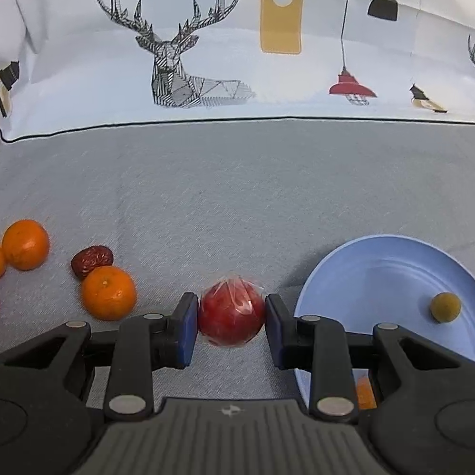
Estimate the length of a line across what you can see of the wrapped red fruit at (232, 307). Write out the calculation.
Real size ~ 2.8 cm
Opposite edges: (232, 277), (232, 346)
Apparent size = 346 - 277 = 69 px
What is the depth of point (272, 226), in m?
0.30
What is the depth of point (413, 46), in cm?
45.2
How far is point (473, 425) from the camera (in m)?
0.05
